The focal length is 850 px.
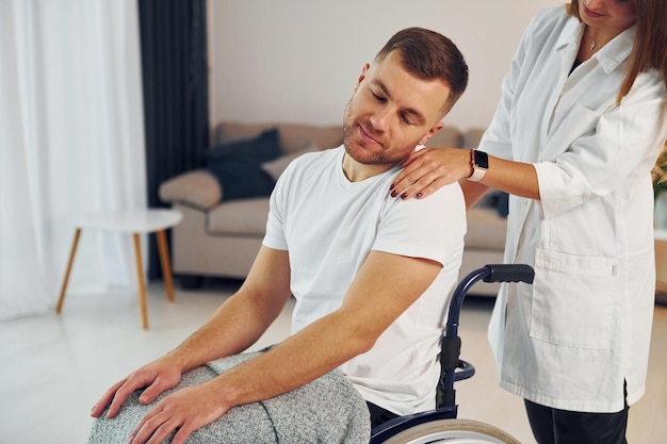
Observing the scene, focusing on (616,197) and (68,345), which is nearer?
(616,197)

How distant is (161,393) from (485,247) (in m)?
2.75

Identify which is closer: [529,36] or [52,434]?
[529,36]

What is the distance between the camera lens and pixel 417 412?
1.44 m

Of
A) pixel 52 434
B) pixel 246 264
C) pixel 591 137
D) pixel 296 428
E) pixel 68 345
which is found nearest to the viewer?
pixel 296 428

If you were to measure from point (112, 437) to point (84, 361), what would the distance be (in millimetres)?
2040

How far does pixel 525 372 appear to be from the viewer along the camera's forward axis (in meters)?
1.71

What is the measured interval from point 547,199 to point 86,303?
2.94 metres

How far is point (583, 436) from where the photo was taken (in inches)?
65.7

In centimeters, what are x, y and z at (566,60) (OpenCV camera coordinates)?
(45, -31, 164)

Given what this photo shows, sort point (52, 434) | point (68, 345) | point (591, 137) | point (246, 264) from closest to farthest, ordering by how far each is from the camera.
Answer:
point (591, 137) → point (52, 434) → point (68, 345) → point (246, 264)

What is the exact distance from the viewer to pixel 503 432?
4.83 ft

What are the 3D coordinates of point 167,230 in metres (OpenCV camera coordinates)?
(-0.90, 0.05, 4.64)

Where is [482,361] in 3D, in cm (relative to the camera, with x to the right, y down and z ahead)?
(58, 55, 336)

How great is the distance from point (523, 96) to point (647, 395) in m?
1.73

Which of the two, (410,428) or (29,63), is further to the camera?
(29,63)

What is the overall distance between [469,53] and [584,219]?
10.7 ft

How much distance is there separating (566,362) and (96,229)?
2.52m

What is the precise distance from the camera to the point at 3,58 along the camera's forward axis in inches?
140

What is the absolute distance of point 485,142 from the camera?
1885 millimetres

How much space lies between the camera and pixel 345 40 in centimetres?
490

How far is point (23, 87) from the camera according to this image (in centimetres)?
380

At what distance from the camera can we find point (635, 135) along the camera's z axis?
1.55 meters
